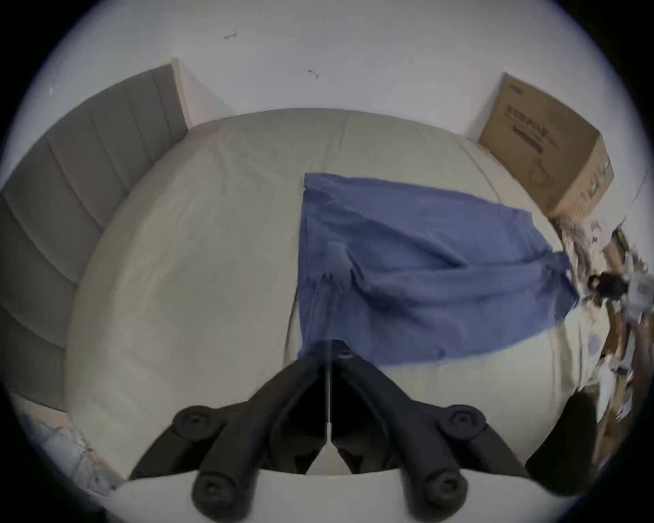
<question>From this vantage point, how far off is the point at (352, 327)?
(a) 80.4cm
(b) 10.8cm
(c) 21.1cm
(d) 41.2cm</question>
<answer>c</answer>
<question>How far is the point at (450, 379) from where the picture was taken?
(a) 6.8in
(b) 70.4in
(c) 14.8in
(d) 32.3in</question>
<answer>a</answer>
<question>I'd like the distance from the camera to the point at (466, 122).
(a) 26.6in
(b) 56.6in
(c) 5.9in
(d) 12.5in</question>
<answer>a</answer>
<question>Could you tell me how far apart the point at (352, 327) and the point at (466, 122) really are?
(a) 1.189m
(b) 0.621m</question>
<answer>a</answer>
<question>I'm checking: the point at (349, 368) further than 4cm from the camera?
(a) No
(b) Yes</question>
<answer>b</answer>
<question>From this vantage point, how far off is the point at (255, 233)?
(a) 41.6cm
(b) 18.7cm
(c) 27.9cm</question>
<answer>c</answer>
